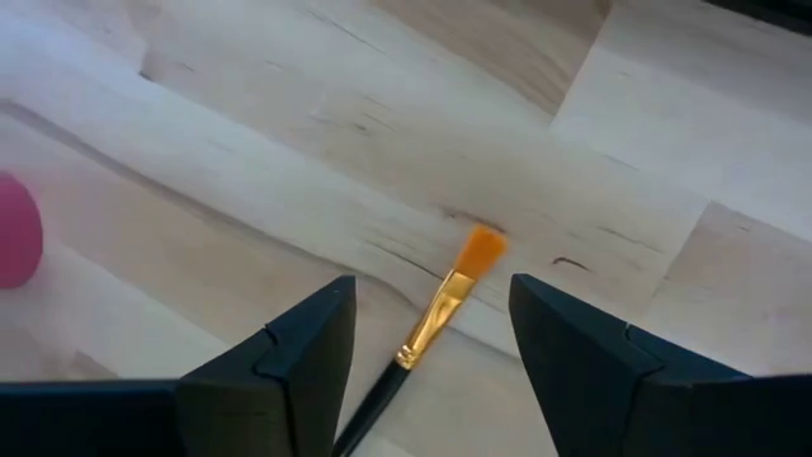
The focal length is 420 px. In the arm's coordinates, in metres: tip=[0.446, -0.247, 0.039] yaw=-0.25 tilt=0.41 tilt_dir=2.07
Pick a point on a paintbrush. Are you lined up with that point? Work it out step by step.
Paintbrush: pixel (486, 245)
Where the gripper would land: (465, 271)
Gap right in the picture ~ 0.007 m
Gap up in the picture ~ 0.009 m
Picture right, in the arm's axes = (cos(yaw), sin(yaw)) = (cos(-0.25), sin(-0.25)) = (0.969, -0.247)
Picture up, in the arm's axes = (-sin(yaw), cos(yaw)) = (0.247, 0.969)
Move = gap right * picture right + gap up * picture up = 0.007 * (0.969, -0.247) + 0.009 * (0.247, 0.969) = (0.009, 0.007) m
Target = tip + move = (0.446, -0.247) + (0.009, 0.007) = (0.455, -0.240) m
Distance to move = sqrt(0.009**2 + 0.007**2) = 0.011 m
Lined up (within 0.02 m)? 0.011 < 0.02, so yes
